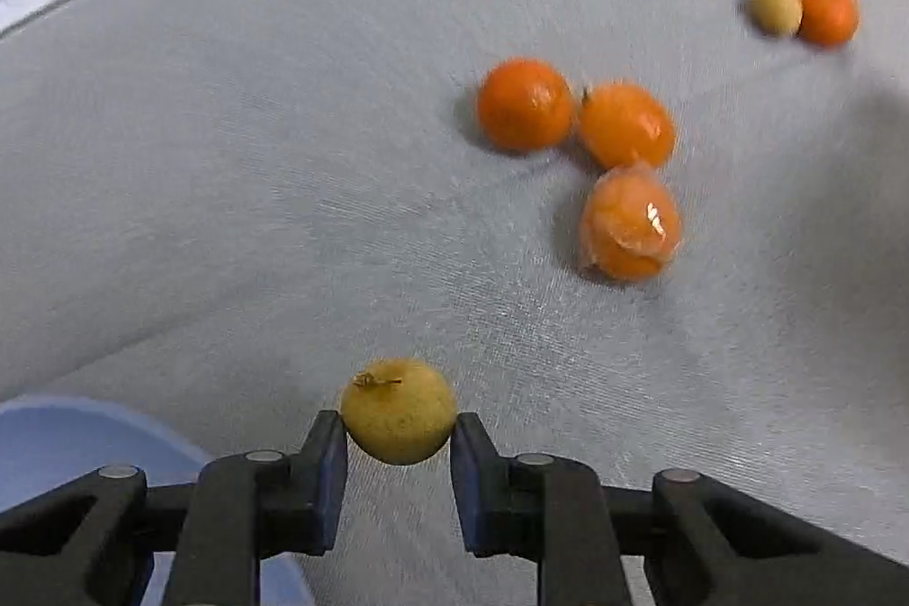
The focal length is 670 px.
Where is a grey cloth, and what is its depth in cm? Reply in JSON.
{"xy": [219, 183], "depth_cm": 28.1}
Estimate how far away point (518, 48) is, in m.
0.30
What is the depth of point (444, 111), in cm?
28.7
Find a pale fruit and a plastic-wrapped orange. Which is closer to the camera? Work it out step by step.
Pale fruit: pixel (399, 406), depth: about 13.9 cm
Plastic-wrapped orange: pixel (628, 220), depth: about 24.1 cm
Depths: 13.9 < 24.1
Closer to the camera: pale fruit
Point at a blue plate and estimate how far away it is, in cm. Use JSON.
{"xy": [13, 451], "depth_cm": 23.0}
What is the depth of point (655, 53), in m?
0.29
